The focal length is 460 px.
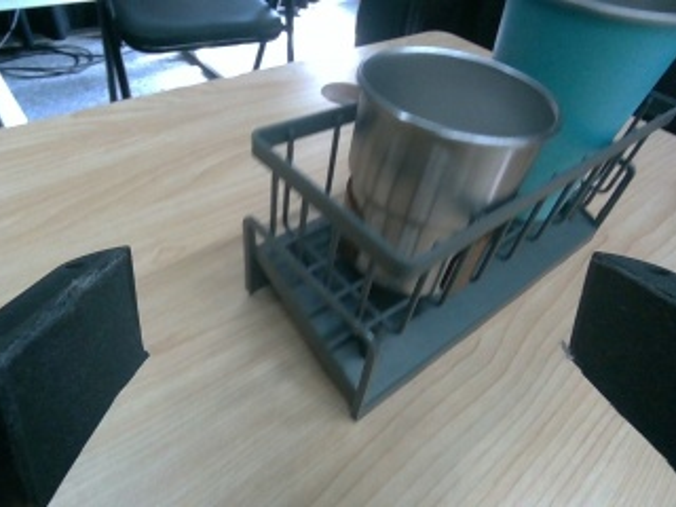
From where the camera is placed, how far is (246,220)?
215mm

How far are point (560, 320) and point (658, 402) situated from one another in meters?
0.216

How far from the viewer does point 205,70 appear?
1.747m

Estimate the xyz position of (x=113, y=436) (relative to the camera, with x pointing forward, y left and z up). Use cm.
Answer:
(19.2, 9.7, -7.9)

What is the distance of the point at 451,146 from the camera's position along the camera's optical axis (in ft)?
0.493

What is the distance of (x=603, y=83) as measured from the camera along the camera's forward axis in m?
0.198

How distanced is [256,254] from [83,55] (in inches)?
76.43

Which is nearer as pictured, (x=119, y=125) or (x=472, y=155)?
(x=472, y=155)

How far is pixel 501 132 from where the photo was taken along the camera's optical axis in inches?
8.10

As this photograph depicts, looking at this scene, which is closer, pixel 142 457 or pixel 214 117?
pixel 142 457

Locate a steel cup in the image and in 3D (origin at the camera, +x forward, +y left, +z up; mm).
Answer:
(440,159), at (155, -34, 31)

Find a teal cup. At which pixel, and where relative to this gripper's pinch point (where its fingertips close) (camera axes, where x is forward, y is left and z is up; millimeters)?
(594, 72), offset (81, -103, 83)

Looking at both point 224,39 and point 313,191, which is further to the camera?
point 224,39

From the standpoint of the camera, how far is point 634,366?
8.1 cm

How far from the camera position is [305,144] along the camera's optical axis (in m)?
0.376

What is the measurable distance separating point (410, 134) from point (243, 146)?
23.7 cm

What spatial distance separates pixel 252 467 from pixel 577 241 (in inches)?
9.80

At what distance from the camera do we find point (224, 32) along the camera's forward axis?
101.4cm

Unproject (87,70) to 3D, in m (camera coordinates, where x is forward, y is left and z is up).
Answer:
(1.654, 0.937, 0.684)
